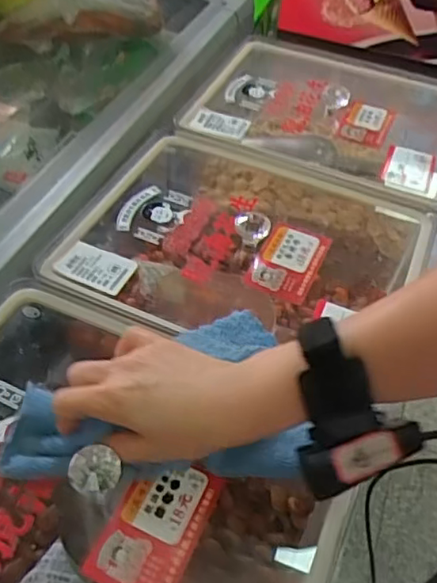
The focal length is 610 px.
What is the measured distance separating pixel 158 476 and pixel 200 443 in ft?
0.200

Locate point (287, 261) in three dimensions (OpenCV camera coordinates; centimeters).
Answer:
(6.2, -2.7, 54.0)

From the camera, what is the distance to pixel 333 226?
695mm

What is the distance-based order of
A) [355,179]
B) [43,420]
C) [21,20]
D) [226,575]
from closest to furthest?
[43,420]
[226,575]
[355,179]
[21,20]

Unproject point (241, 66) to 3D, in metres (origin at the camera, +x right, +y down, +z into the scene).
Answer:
(0.030, -0.287, 0.770)

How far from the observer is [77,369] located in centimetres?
39.0

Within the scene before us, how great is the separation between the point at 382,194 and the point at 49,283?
34.0cm

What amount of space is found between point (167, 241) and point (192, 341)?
125 millimetres

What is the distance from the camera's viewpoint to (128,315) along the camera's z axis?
47.6cm

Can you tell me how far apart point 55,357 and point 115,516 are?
229 mm

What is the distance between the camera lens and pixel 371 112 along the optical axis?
71.5cm

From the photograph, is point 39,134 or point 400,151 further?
point 39,134

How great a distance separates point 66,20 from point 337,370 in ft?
2.406

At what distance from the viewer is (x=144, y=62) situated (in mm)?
1071

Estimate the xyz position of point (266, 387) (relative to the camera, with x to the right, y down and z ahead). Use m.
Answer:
(0.026, 0.053, 0.333)

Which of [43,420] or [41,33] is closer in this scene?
[43,420]

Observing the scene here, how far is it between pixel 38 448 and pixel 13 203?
1.167ft

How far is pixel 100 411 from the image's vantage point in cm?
35.7

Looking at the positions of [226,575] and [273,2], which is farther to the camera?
[273,2]

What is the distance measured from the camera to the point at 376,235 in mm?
684

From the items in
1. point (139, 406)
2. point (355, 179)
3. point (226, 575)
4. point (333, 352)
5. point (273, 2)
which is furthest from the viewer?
point (273, 2)

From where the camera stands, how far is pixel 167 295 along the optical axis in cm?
64.1

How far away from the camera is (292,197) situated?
716 mm
